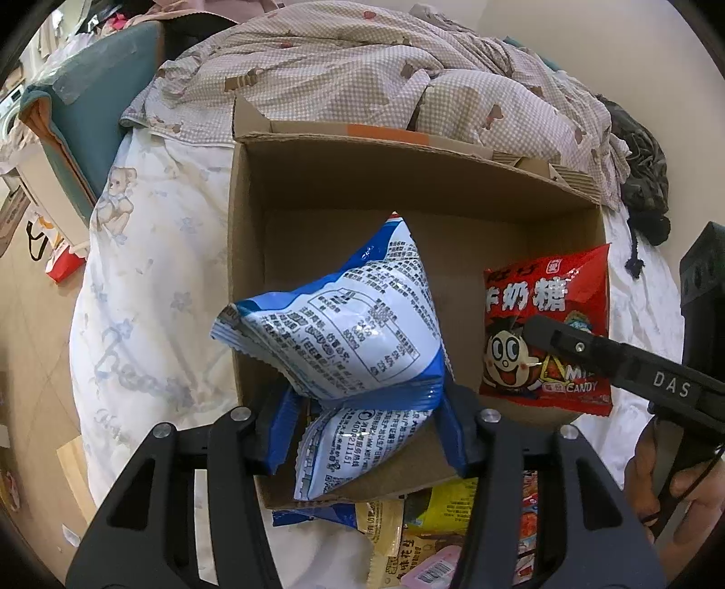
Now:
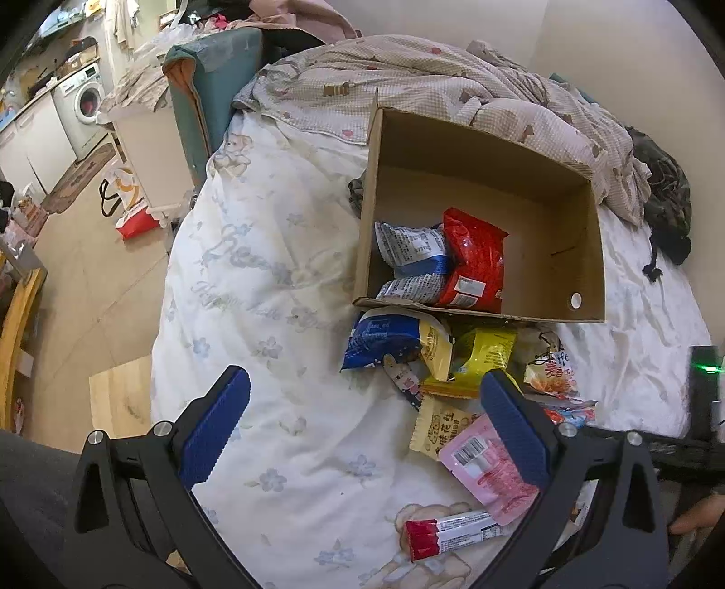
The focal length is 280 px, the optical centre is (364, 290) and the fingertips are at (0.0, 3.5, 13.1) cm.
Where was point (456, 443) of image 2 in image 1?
[419, 569]
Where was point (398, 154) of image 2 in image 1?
[291, 193]
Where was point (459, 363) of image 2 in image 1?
[413, 516]
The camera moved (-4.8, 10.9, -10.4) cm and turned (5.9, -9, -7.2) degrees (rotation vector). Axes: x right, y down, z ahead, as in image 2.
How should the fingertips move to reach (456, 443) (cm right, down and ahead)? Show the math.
Same point in image 1: (419, 569)
Lens distortion: too large to triangulate
Estimated depth: about 21.0 cm
Right of the camera: about 8.1 cm
Down from the camera: about 13.5 cm
Offset = (right, down, depth) - fingertips = (8.1, 13.5, 21.0) - (0.0, 3.5, 13.1) = (8.1, 10.0, 7.9) cm
Between the fingers? no
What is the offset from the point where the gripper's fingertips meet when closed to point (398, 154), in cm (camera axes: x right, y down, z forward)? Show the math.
Same point in image 1: (291, 193)
Lens distortion: too large to triangulate
Estimated depth: about 29.8 cm
Right of the camera: about 4.0 cm
Down from the camera: about -15.9 cm
Offset = (right, down, depth) - fingertips = (4.0, -15.9, 29.8) - (0.0, 3.5, 13.1) = (4.0, -19.4, 16.7) cm
Between the fingers? no
